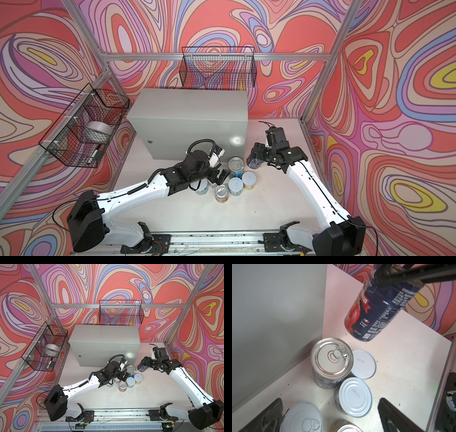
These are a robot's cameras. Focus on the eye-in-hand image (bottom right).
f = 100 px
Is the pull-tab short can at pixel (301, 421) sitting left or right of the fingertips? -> left
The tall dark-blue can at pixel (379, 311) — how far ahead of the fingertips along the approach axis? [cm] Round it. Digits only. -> 8
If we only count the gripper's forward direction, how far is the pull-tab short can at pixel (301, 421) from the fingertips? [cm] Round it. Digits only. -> 5
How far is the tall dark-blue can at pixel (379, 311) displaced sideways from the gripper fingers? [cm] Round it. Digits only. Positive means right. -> +7
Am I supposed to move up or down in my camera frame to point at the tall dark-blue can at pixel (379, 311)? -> up
